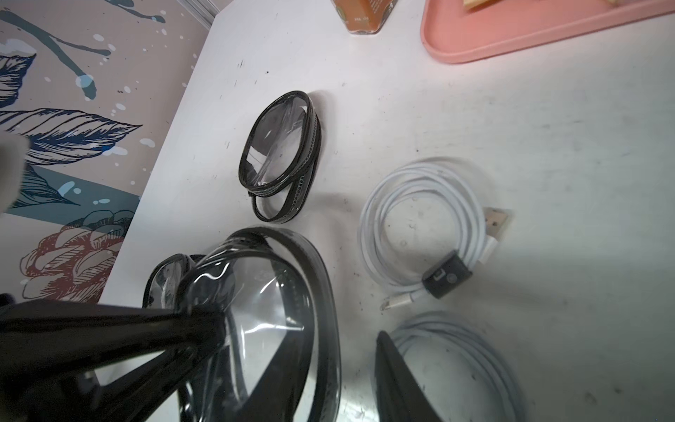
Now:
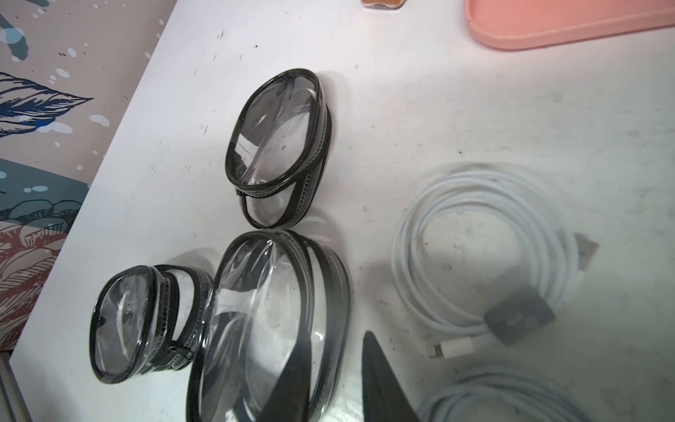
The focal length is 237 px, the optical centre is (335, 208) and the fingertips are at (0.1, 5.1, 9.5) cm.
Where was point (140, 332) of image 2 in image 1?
[177, 301]
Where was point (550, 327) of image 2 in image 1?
[469, 281]
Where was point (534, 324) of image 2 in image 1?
[455, 279]
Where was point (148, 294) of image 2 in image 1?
[183, 275]
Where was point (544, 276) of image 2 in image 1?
[463, 242]
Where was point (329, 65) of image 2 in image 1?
[322, 84]
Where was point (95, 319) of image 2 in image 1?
[146, 298]
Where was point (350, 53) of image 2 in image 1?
[339, 73]
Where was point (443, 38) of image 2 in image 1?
[409, 56]
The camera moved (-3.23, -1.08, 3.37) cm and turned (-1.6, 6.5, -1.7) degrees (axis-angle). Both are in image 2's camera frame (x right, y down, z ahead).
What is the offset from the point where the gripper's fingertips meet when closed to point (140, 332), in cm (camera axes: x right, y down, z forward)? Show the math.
In image 1: (177, 301)
Lens distortion: small
Without the rotation = (177, 301) rotated by (1.6, -6.5, 1.7) degrees = (134, 296)
Disparity in y = 296 - 332 = -36 px
Pixels from centre = 296 - 208 = 88 px
Depth = (focal length × move down - pixels from centre × move ahead) / disparity = (237 × (-1.08) - 88 × 3.37) / (-36) = (-255.96 - 296.56) / (-36) = -552.52 / (-36) = 15.3 cm
Right of the camera ≈ -12.6 cm
Down from the camera ≈ 7.5 cm
Offset = (right, down, depth) - fingertips = (-12.6, 7.5, 15.3) - (0.1, 5.1, 9.5) = (-12.7, 2.4, 5.8) cm
If I closed now, would that point be between the fingertips? no
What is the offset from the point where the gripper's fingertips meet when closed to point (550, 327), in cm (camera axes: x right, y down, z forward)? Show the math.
In image 1: (469, 281)
Lens distortion: small
Without the rotation = (469, 281) rotated by (1.6, -6.5, 1.7) degrees = (433, 273)
Disparity in x = 433 - 550 = -117 px
Pixels from centre = 433 - 335 = 98 px
Depth = (focal length × move right - pixels from centre × move ahead) / disparity = (237 × (-3.23) - 98 × 3.37) / (-117) = (-765.51 - 330.26) / (-117) = -1095.77 / (-117) = 9.4 cm
Right of the camera ≈ 8.6 cm
Down from the camera ≈ 4.4 cm
Offset = (right, down, depth) - fingertips = (8.6, 4.4, 9.4) - (0.1, 5.1, 9.5) = (8.5, -0.7, -0.1) cm
If I closed now, would that point be between the fingertips? no
